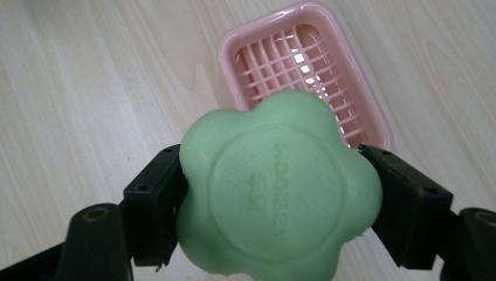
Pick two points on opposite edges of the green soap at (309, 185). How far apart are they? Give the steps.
True size ≈ 5.6 cm
Edges: (190, 185), (379, 185)
Apparent size = 379 - 190 = 189 px
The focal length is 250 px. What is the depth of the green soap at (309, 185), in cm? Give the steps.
Distance = focal length × true size / apparent size = 250 × 5.6 / 189 = 7.4 cm
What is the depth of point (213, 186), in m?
0.069
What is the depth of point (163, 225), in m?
0.070
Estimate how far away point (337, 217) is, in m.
0.069
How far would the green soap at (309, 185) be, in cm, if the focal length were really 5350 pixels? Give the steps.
Distance = focal length × true size / apparent size = 5350 × 5.6 / 189 = 158.5 cm
